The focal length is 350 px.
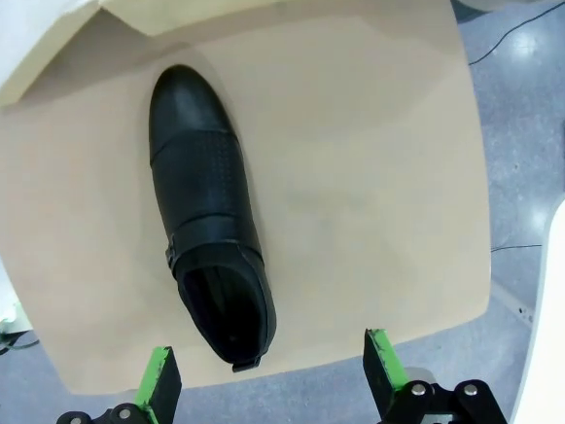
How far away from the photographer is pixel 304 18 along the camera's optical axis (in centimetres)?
29.6

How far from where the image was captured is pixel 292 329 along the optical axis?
1.264 feet

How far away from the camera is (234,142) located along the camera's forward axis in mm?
304

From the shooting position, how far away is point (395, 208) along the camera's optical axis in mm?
334

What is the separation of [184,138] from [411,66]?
214mm

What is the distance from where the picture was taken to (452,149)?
311 millimetres

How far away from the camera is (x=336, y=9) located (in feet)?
0.95

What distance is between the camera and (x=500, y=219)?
1130 millimetres

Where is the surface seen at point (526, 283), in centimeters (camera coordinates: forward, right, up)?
(117.5, 98.5, -27.0)

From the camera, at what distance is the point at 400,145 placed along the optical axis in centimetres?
31.8

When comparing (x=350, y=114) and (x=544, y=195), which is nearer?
(x=350, y=114)

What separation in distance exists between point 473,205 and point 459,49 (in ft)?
0.50

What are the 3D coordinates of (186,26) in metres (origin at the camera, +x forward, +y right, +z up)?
(0.305, -0.091, 0.181)

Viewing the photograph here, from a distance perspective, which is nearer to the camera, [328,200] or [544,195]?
[328,200]

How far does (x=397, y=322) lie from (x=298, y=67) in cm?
28.3

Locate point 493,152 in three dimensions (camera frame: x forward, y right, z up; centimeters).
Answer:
(107.4, 73.1, 21.4)

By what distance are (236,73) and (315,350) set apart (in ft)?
1.02

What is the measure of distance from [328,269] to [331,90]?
0.18 m

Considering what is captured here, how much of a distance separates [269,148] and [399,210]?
0.14m

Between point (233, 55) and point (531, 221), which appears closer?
point (233, 55)

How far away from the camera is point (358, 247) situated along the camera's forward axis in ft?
1.15
